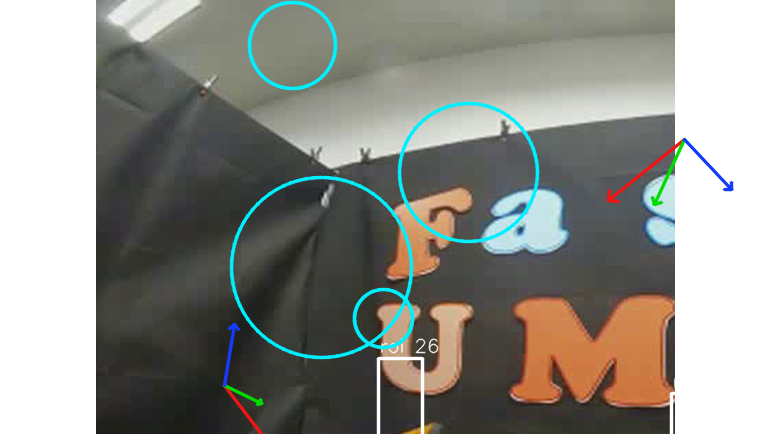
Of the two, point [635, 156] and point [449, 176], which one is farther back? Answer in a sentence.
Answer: Comparing point [635, 156] with point [449, 176], the object at greater depth is point [449, 176].
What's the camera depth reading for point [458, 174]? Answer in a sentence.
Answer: Point [458, 174] has a depth from the camera of 1.40 m.
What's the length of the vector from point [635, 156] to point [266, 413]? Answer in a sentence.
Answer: Point [635, 156] and point [266, 413] sit about 1.42 m from each other.
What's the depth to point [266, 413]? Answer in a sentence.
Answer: From the viewpoint of this photo, point [266, 413] is 1.31 m away.
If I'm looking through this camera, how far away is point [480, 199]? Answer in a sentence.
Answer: The depth at point [480, 199] is 1.30 m.
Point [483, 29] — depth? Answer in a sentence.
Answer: The camera's distance to point [483, 29] comes out to 2.53 m.
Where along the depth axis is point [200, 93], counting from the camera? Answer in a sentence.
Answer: Point [200, 93] sits 1.36 m from the camera.
